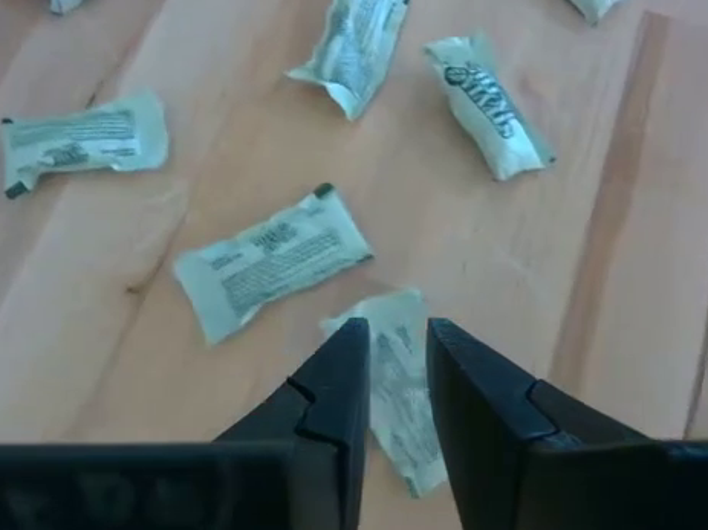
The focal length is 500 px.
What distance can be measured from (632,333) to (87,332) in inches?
6.90

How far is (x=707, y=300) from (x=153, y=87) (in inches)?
8.08

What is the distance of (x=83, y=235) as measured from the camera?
0.558 ft

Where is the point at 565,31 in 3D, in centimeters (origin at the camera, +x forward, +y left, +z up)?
(18.4, -8.0, 8.8)

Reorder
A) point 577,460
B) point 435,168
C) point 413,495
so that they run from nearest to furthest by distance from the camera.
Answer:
point 577,460 → point 413,495 → point 435,168

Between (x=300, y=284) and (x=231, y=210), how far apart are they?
0.120 ft

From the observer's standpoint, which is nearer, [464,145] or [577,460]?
[577,460]

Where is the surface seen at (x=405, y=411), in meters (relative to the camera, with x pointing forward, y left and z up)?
(0.150, -0.016, -0.044)

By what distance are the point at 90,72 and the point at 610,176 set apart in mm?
193

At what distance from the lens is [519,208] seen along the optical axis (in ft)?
0.552

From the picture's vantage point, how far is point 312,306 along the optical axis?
16.2 cm

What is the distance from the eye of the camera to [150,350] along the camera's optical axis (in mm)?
160

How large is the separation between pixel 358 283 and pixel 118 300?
0.079 m

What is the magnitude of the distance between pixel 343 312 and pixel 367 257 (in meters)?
0.020

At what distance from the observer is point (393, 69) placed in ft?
0.598

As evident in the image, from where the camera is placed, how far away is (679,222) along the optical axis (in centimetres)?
16.5

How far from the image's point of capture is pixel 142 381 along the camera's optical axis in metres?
0.158

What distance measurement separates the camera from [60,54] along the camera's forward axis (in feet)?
0.617

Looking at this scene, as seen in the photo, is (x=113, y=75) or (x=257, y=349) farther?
(x=113, y=75)

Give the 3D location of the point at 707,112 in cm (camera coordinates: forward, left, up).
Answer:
(17.5, -12.7, 5.5)

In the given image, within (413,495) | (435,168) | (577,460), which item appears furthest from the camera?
(435,168)

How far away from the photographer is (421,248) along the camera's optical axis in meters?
0.166
